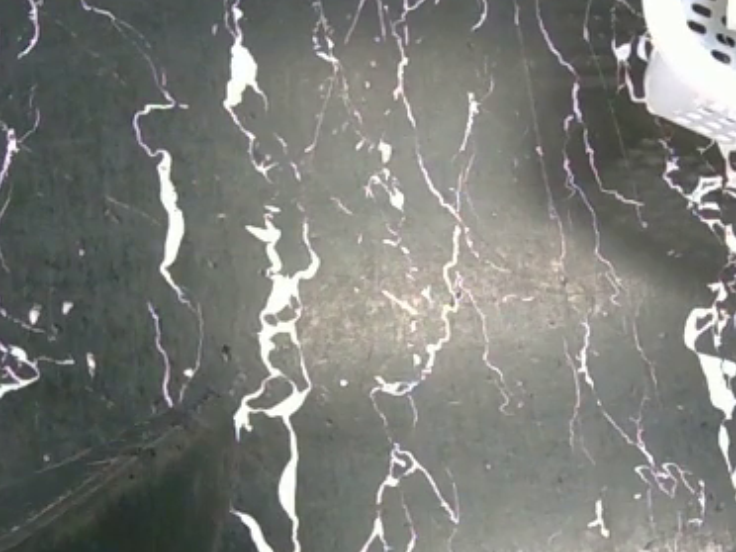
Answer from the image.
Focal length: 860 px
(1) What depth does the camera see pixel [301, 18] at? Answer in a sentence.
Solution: The distance from the camera to pixel [301, 18] comes out to 0.385 m.
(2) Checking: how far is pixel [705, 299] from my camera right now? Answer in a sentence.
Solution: From the look of it, pixel [705, 299] is 0.376 m from the camera.
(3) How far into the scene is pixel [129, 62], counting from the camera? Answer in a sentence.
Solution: Pixel [129, 62] appears at a camera distance of 0.375 m.
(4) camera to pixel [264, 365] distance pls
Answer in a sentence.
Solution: From the viewpoint of this photo, pixel [264, 365] is 0.357 m away.
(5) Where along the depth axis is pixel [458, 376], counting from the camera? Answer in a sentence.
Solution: Pixel [458, 376] lies at roughly 0.362 m from the camera.
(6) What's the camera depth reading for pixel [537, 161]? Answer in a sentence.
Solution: The camera is separated from pixel [537, 161] by 0.381 m.
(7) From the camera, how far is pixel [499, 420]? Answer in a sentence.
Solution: Pixel [499, 420] lies at roughly 0.360 m from the camera.
